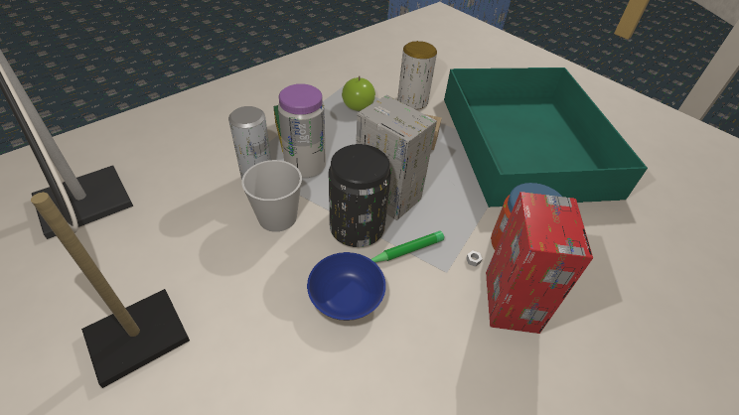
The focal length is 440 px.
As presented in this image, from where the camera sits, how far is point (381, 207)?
60.7 cm

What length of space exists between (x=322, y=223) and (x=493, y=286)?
10.65 inches

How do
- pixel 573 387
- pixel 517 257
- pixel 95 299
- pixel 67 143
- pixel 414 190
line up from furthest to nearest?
1. pixel 67 143
2. pixel 414 190
3. pixel 95 299
4. pixel 573 387
5. pixel 517 257

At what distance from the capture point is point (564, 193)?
72.5 cm

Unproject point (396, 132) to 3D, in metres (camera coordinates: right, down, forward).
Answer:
(0.037, -0.101, 0.591)

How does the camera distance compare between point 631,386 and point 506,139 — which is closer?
point 631,386

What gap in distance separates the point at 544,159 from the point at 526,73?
0.698ft

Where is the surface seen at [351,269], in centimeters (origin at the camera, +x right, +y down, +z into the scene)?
(-2.6, 8.7, 61.8)

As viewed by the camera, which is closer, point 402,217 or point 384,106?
point 384,106

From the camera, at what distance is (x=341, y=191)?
0.57m

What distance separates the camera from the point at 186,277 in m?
0.61

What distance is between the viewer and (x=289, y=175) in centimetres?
66.5

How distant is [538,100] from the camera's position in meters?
0.95

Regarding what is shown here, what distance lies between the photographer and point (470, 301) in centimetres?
60.5

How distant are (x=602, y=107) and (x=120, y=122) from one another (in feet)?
3.25

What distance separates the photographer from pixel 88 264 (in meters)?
0.43

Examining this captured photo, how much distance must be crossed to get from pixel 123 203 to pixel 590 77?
102.1cm
